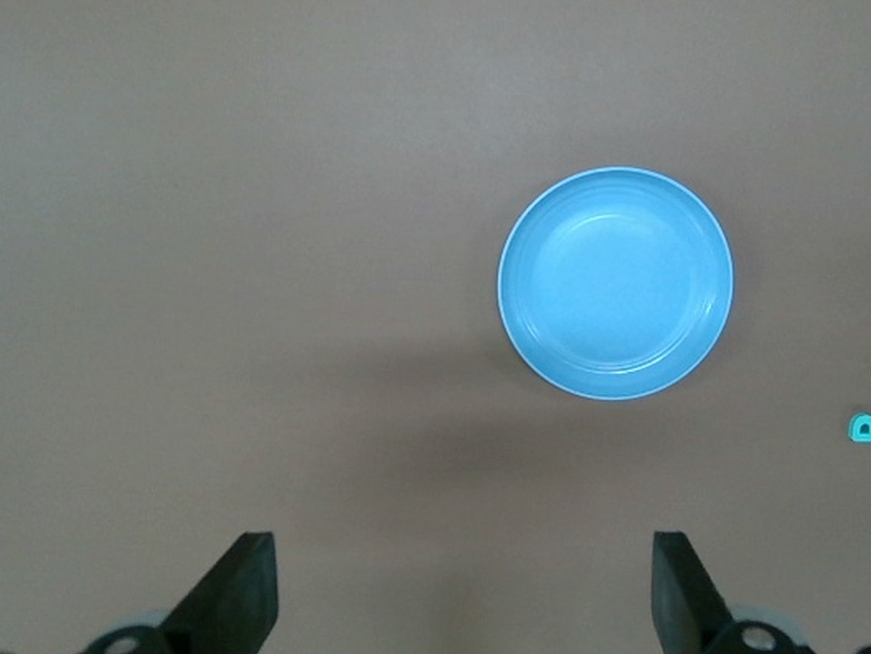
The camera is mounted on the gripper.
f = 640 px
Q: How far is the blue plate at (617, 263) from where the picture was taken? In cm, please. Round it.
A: roughly 55 cm
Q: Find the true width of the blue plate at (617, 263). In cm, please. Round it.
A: roughly 19 cm
